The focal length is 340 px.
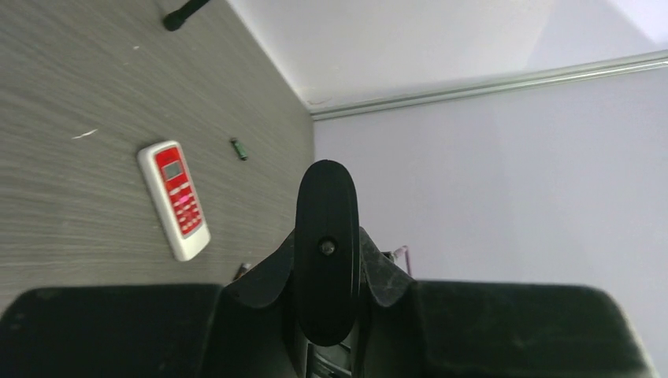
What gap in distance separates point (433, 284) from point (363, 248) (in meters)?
0.08

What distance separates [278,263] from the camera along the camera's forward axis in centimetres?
9.7

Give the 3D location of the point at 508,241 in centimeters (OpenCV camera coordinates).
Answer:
(42.6, 12.6, 82.6)

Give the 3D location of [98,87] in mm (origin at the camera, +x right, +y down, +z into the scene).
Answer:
(-218, -95, 312)

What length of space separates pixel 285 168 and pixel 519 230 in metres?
0.58

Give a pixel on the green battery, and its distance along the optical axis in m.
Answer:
(238, 150), 0.544 m

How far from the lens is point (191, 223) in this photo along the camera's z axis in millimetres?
394

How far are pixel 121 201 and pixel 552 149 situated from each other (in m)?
0.92

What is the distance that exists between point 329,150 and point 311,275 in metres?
0.93

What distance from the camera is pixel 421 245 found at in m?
0.87

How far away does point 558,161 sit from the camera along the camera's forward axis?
838mm

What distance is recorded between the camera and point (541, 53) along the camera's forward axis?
2.640ft

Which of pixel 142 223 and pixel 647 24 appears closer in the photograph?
pixel 142 223

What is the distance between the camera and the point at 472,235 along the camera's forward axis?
84.9 centimetres

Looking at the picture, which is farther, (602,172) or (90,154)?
(602,172)

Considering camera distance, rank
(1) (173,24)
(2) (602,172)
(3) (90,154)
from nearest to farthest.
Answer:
(3) (90,154) → (1) (173,24) → (2) (602,172)

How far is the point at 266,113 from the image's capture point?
68.2 cm

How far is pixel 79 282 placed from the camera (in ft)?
0.90
